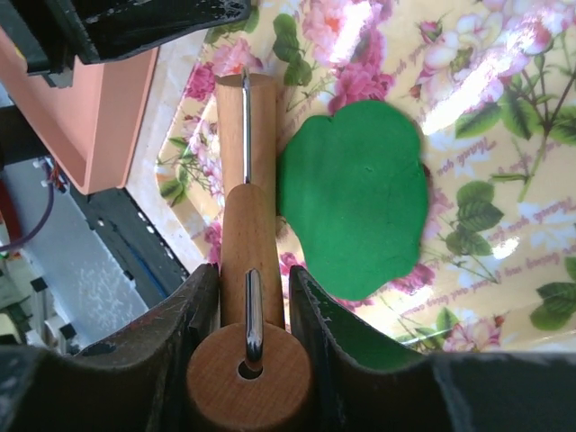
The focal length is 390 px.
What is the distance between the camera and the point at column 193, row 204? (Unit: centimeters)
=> 31.2
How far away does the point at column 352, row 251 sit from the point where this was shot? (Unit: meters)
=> 0.217
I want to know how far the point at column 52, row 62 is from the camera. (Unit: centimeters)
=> 16.6
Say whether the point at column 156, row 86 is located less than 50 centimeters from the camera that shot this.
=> yes
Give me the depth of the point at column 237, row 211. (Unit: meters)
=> 0.157
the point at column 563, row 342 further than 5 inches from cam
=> yes
